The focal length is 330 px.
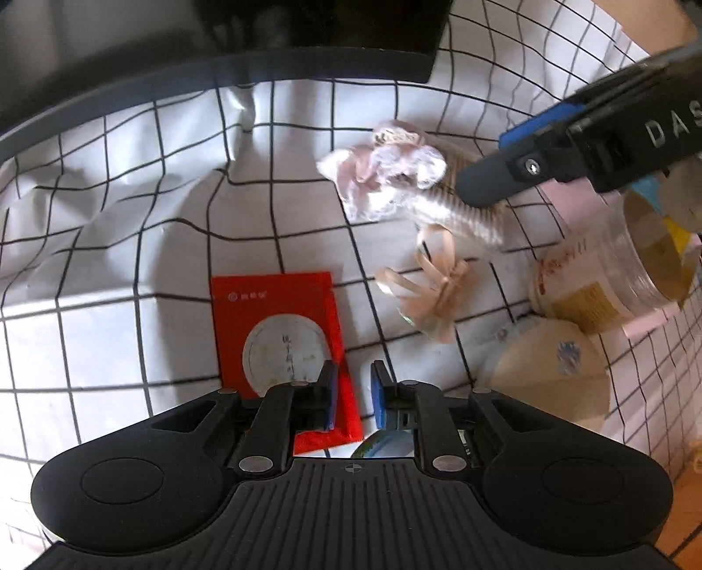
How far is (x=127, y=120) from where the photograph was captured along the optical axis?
0.157m

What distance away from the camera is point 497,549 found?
3.4 cm

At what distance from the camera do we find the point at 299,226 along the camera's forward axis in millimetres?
190

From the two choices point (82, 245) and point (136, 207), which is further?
point (136, 207)

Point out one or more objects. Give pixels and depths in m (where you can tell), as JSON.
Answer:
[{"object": "dark monitor", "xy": [263, 44], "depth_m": 0.113}, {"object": "red packet", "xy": [281, 333], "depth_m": 0.162}, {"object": "pink lace hair bow", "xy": [386, 175]}, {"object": "checked cloth", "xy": [109, 210], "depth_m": 0.146}, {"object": "beige ribbon bow", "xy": [434, 298], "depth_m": 0.189}]

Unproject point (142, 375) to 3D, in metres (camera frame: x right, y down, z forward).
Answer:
(-0.087, 0.035, 0.112)

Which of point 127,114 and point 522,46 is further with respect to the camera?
point 522,46

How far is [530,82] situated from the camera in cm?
23.5

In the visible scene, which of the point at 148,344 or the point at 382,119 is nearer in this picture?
the point at 148,344

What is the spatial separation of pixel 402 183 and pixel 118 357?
171 millimetres

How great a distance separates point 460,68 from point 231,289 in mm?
234

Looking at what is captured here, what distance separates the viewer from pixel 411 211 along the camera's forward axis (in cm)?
20.2

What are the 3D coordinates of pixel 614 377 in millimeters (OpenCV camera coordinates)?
(226, 75, 210)

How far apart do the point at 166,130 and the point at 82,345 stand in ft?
0.462

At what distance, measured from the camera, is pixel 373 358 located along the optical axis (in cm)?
17.8

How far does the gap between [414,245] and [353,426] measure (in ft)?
0.372

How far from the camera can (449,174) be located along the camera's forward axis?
210 millimetres

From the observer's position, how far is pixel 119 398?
106 millimetres
